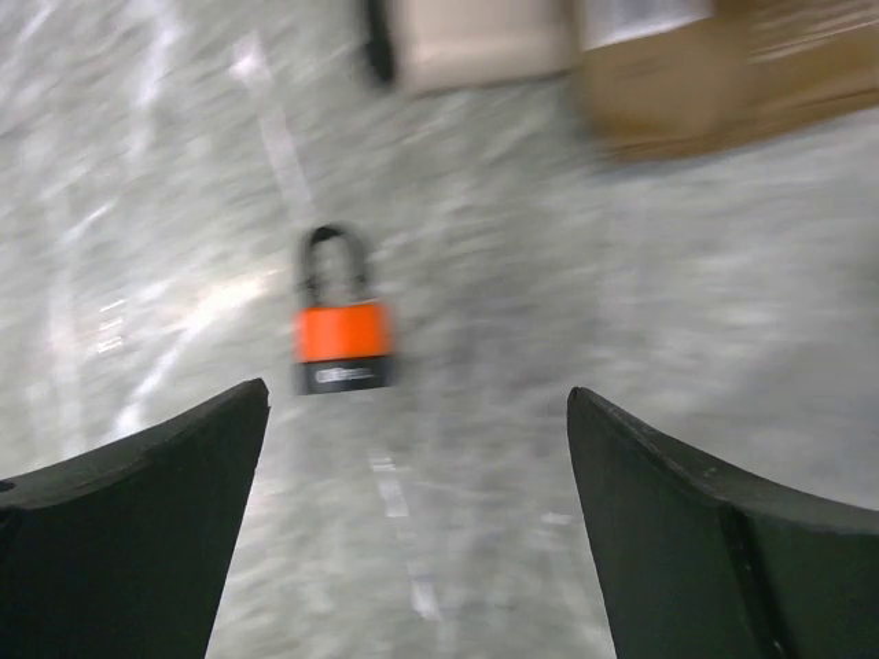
The left/right gap between the gripper fingers and the padlock seen at (344, 346) measures 4 cm to the left.
Ignoring sideways offset, the padlock seen at (344, 346) is ahead of the fingertips along the gripper's pointing direction by 8 cm.
